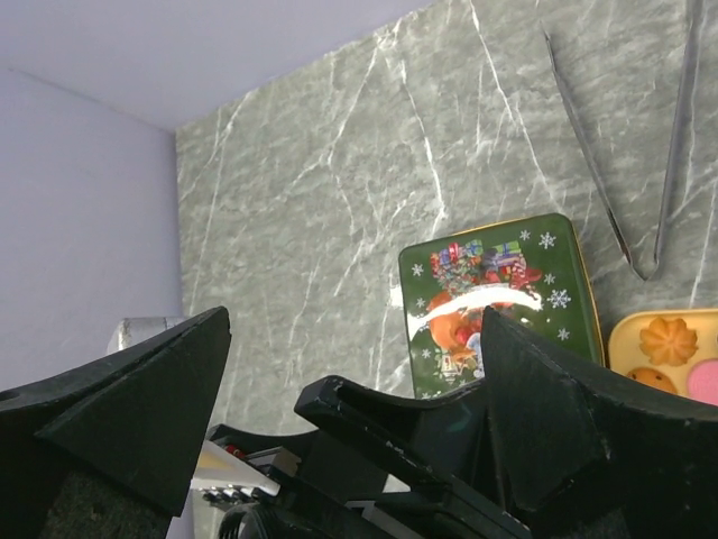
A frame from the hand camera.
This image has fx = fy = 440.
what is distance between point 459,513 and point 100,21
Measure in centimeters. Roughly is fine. 65 centimeters.
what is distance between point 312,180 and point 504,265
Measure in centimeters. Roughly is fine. 31 centimeters.
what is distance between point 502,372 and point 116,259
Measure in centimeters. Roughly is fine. 70 centimeters.
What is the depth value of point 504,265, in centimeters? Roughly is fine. 41 centimeters.
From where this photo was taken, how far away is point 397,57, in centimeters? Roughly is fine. 56 centimeters.
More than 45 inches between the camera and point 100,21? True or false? False.
